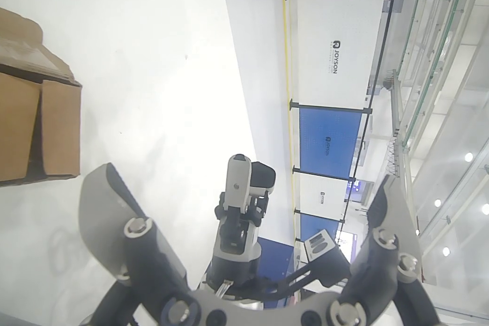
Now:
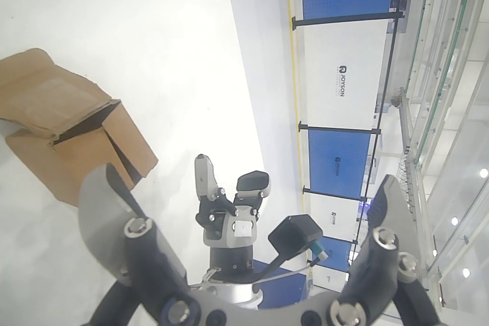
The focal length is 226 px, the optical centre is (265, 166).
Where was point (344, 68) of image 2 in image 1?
[337, 43]
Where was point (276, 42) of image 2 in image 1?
[268, 12]
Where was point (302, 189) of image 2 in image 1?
[292, 169]
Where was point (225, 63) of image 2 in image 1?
[207, 6]
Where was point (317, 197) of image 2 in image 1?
[307, 177]
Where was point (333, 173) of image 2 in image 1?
[323, 153]
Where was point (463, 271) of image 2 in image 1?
[443, 250]
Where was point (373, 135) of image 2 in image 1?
[364, 115]
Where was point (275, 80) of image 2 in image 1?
[266, 54]
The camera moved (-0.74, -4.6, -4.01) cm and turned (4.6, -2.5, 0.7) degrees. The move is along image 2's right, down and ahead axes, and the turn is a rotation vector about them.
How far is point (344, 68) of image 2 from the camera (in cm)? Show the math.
Same point in image 1: (337, 43)
Lens distortion: small
With the camera's turn undone = (337, 43) rotated by (-4.6, 2.5, -0.7) degrees = (344, 63)
Shift in y = 63 - 68 = -5 px, too small to triangulate
Estimated depth: about 286.3 cm
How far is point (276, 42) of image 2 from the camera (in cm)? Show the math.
Same point in image 1: (268, 12)
Lens distortion: small
With the camera's turn undone = (268, 12) rotated by (-4.6, 2.5, -0.7) degrees = (276, 37)
Shift in y = 37 - 42 = -5 px, too small to triangulate
Estimated depth: about 240.5 cm
